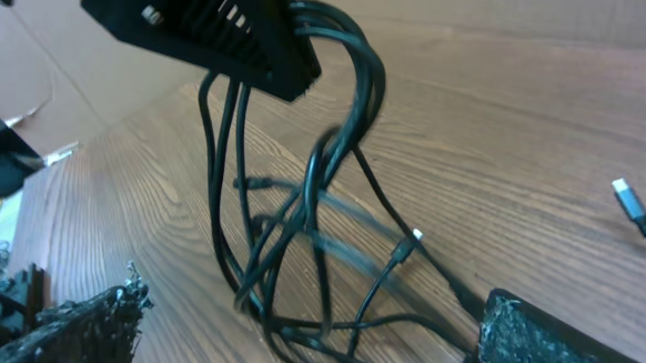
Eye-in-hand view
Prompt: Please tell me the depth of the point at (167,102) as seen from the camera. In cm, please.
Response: Approximately 83.1 cm.

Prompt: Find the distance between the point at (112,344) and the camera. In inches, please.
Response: Approximately 3.1 in.

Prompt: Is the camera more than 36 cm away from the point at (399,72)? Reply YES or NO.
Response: YES.

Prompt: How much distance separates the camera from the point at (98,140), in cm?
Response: Approximately 80.7 cm.

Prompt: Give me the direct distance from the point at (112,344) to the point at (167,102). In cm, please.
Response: Approximately 84.5 cm.

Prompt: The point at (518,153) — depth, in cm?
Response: Approximately 36.8 cm.

